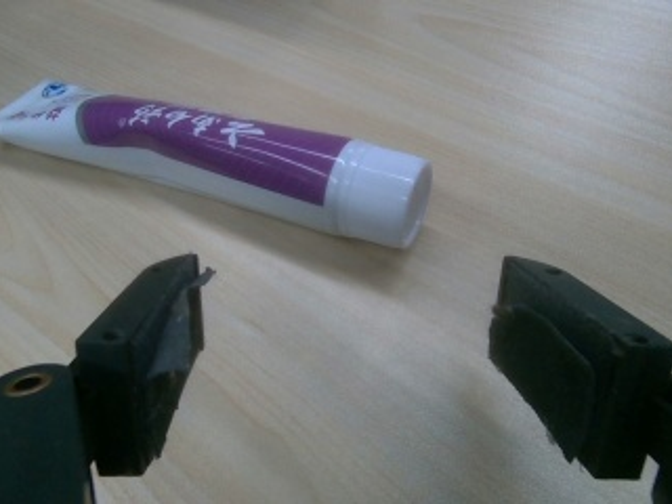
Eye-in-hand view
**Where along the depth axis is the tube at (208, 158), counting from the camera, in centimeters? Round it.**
Roughly 14 cm.

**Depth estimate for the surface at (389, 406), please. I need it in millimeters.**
Roughly 127 mm.

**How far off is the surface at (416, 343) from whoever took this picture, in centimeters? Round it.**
Roughly 14 cm.

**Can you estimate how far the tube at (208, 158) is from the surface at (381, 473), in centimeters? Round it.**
Roughly 10 cm.

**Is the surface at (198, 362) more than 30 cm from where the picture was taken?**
No.

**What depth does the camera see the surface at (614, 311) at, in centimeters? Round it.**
Roughly 7 cm.

